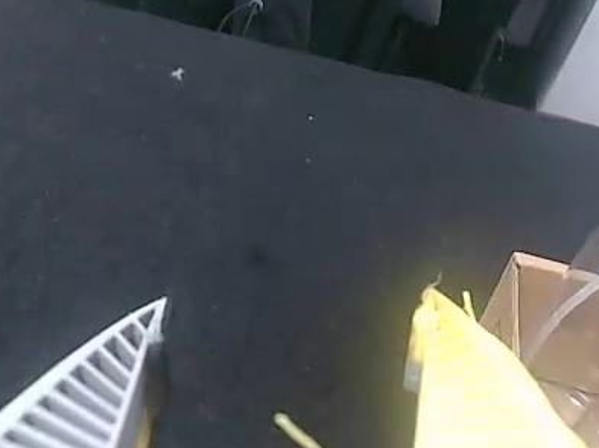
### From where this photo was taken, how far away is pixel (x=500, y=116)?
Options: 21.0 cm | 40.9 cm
40.9 cm

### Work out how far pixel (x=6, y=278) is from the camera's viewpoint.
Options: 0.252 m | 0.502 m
0.252 m

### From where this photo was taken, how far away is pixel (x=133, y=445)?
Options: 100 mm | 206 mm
100 mm

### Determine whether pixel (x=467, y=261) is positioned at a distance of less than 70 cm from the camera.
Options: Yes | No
Yes

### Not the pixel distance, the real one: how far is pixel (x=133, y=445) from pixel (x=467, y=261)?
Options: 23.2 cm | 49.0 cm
23.2 cm

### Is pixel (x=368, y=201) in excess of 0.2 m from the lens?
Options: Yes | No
Yes

